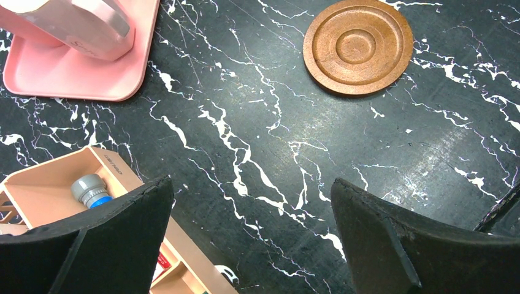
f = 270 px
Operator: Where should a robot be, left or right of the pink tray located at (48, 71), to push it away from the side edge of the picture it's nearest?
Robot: left
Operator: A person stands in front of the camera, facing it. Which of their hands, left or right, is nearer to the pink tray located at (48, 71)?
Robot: right
